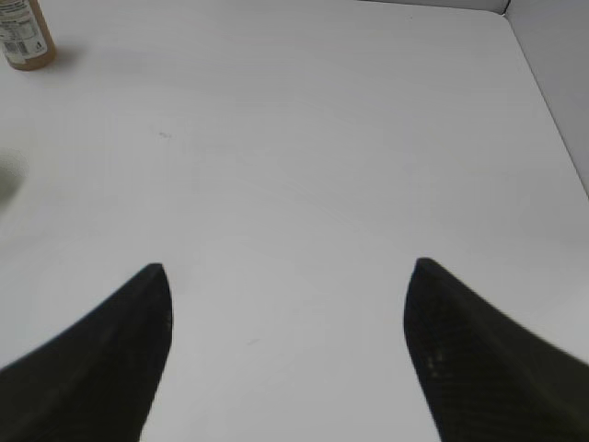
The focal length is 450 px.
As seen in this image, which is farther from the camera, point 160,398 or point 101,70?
point 101,70

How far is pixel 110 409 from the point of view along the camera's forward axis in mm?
82

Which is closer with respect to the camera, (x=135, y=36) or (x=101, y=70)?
(x=101, y=70)

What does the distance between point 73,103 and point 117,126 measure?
0.192 feet

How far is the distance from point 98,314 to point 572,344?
0.35 meters

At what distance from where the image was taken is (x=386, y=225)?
388 mm

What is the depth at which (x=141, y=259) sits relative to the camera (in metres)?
0.35

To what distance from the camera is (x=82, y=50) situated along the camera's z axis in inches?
20.05

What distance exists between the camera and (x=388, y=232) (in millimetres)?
383

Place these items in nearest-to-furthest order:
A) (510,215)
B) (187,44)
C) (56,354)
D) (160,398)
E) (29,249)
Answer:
(56,354) → (160,398) → (29,249) → (510,215) → (187,44)

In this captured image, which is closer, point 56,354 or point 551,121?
point 56,354

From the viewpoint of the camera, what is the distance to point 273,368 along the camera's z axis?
0.31m

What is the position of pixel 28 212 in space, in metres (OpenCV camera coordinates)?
(-0.220, 0.007, 0.374)

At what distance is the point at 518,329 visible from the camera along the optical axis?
86mm

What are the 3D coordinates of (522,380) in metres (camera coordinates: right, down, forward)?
(0.034, 0.027, 0.069)

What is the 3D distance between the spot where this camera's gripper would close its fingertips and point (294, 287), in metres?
0.23

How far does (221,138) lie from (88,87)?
0.16 metres

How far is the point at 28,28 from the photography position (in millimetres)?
451

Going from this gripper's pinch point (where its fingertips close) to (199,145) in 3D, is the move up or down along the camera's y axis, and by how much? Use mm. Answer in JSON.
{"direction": "up", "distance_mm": 82}

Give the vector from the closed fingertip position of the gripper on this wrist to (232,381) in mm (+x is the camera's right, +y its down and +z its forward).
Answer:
(-42, 93, 181)

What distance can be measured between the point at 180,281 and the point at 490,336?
0.29 meters

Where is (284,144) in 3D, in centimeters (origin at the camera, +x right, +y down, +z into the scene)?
(-1.1, -5.9, 44.0)

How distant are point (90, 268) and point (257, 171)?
0.16 m

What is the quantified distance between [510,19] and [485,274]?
15.91 inches

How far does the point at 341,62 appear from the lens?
527mm

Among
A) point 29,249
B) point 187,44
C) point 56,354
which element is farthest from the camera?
point 187,44

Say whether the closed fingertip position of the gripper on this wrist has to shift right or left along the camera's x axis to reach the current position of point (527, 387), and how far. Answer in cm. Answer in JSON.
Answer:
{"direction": "right", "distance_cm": 3.5}
